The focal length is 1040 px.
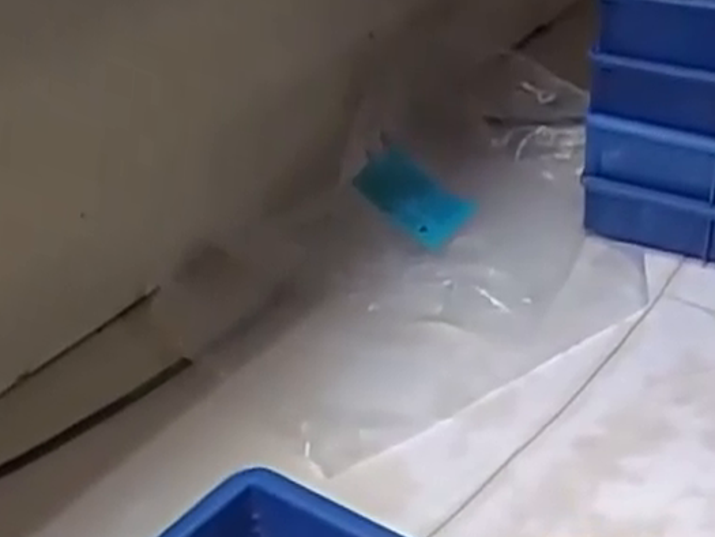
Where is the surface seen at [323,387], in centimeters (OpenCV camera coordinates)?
(-1.6, 6.5, 56.1)

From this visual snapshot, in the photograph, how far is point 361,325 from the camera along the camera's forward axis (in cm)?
62.4

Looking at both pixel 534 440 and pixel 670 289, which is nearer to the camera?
pixel 534 440

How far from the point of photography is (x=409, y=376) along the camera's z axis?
574 mm

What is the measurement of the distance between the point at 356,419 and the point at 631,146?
254mm

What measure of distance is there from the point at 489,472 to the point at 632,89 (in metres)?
0.260

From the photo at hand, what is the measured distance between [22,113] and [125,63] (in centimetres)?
7.9

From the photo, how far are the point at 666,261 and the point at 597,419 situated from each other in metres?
0.172

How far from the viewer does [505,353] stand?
1.920 feet

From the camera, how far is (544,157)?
0.766 m

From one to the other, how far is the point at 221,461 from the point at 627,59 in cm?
33.1

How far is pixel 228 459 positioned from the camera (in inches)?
20.76

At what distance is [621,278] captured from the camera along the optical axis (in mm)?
651

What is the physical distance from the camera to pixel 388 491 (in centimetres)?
49.7

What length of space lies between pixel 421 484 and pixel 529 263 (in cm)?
20.2

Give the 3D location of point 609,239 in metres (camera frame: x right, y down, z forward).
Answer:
(0.170, -0.019, 0.681)

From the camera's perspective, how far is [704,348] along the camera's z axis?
0.585m

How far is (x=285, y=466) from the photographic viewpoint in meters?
0.524

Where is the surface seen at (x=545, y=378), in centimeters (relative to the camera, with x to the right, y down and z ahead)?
(10.7, 6.2, 57.3)

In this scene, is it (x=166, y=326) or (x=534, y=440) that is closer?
(x=534, y=440)

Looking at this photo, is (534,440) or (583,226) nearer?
(534,440)
